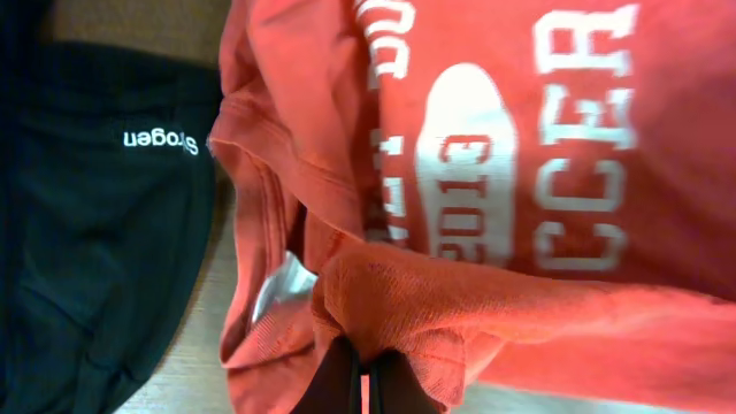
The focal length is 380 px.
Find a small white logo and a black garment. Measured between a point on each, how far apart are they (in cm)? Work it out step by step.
Small white logo: pixel (144, 138), depth ≈ 19.6 cm
Black garment: pixel (108, 108), depth ≈ 19.4 cm
Difference across the image ≈ 2.4 cm
Depth difference = 19.6 - 19.4 = 0.2 cm
Distance = √(difference across the image² + depth difference²) = √(2.4² + 0.2²) = 2.4 cm
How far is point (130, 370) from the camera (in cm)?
20.4
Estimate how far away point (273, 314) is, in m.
0.18
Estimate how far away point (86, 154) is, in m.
0.19
